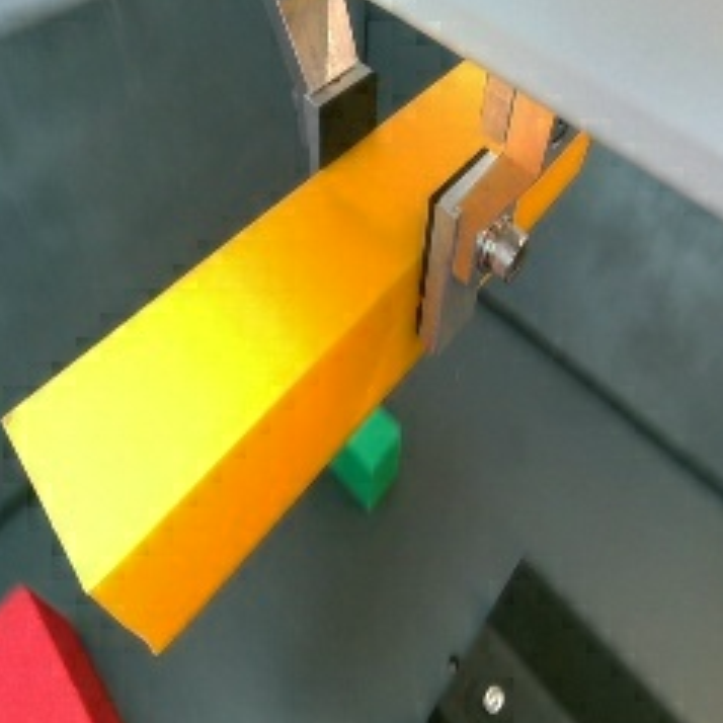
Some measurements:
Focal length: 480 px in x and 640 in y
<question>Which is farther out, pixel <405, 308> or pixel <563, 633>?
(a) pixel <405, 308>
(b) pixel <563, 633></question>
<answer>b</answer>
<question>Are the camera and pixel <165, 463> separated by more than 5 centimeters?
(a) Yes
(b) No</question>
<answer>a</answer>
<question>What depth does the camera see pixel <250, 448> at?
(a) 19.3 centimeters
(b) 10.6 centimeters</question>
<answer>b</answer>
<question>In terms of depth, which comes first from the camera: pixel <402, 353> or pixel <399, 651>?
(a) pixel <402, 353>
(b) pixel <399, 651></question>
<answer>a</answer>
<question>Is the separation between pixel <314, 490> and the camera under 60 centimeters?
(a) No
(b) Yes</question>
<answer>b</answer>
